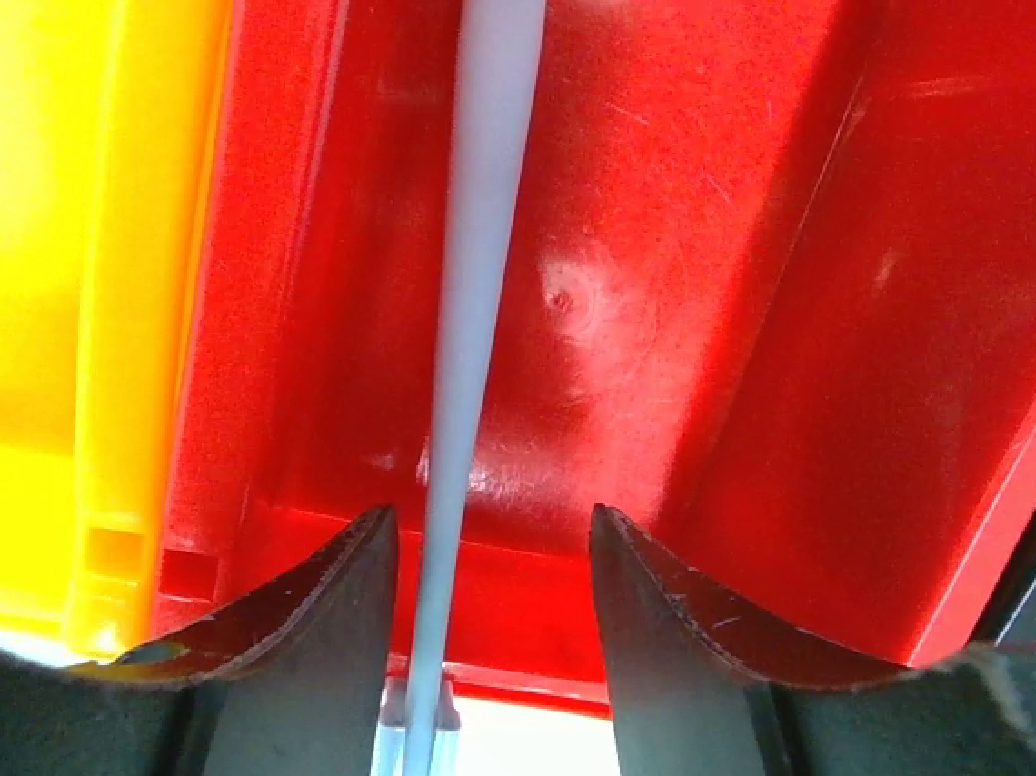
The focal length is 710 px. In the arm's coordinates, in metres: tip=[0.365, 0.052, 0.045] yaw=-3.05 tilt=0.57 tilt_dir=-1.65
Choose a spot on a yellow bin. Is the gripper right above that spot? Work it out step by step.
Yellow bin: at (62, 117)
Spot straight below the gripper: (482, 481)
Error right in the picture ≈ -0.079 m
Error up in the picture ≈ 0.081 m
Picture right, in the arm's axes = (cos(yaw), sin(yaw)) = (cos(-3.05), sin(-3.05)) = (-0.996, -0.091)
Picture up, in the arm's axes = (-sin(yaw), cos(yaw)) = (0.091, -0.996)
Move = error right * picture right + error up * picture up = -0.079 * (-0.996, -0.091) + 0.081 * (0.091, -0.996) = (0.086, -0.073) m
Target = tip + move = (0.365, 0.052) + (0.086, -0.073) = (0.451, -0.021) m
Distance to move = sqrt(0.086^2 + (-0.073)^2) = 0.113 m
Lined up (within 0.02 m)? 0.113 >= 0.02, so no
